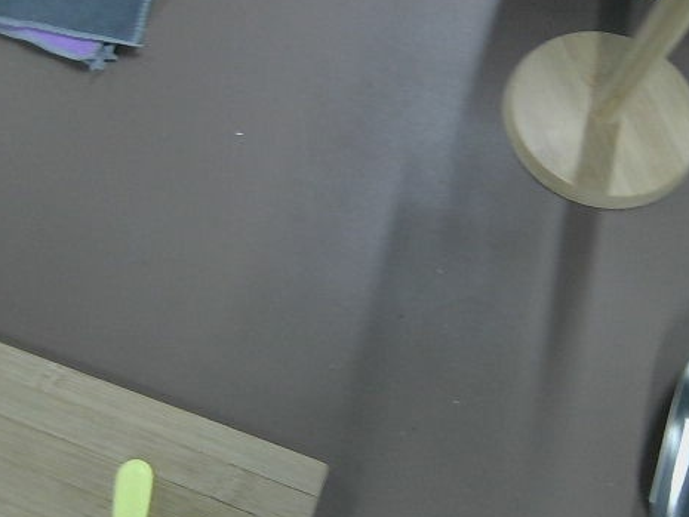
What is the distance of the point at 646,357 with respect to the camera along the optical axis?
0.469 meters

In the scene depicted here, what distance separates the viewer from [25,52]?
544 millimetres

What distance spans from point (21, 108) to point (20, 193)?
73 mm

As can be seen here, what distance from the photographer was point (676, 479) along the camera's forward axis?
1.382 ft

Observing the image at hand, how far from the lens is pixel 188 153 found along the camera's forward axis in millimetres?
517

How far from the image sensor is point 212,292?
47.8 cm

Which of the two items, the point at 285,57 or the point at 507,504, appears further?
the point at 285,57

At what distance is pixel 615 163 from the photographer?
1.663 ft

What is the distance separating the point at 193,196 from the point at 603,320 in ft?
1.005

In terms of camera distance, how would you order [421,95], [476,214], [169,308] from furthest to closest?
[421,95], [476,214], [169,308]

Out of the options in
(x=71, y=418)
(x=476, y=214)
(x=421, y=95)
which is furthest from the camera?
(x=421, y=95)

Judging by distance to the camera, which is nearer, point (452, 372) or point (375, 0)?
point (452, 372)

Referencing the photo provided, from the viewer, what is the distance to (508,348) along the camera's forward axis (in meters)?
0.469

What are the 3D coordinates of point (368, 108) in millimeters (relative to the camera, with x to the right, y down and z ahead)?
(18, -117, 535)

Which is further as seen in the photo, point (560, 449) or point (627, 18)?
point (627, 18)

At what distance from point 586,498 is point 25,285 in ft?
1.313

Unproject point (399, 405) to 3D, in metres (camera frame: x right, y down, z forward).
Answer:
(0.036, 0.097, 0.452)

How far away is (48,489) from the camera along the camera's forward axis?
1.362 ft

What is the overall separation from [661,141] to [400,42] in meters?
0.215

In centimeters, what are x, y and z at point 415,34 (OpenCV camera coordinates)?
(5.8, -18.3, 56.1)

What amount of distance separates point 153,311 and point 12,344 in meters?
0.095

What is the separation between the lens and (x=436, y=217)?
0.503 meters

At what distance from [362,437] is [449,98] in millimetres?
270
